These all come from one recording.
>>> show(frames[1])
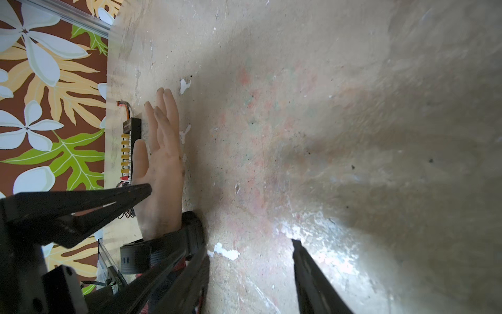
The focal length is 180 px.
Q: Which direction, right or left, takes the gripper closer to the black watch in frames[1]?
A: left
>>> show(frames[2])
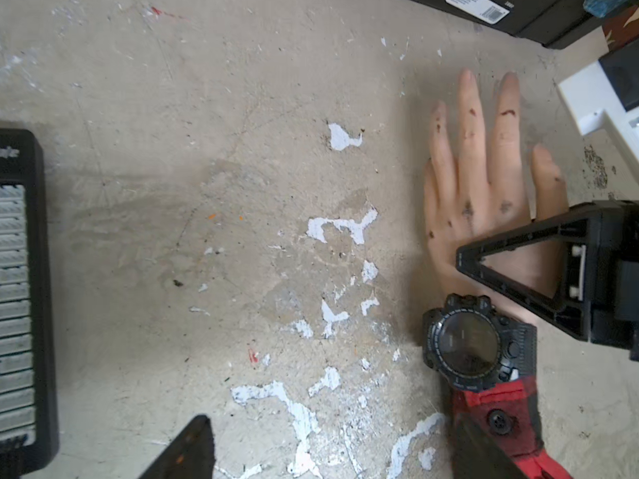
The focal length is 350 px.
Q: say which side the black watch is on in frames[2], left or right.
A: right
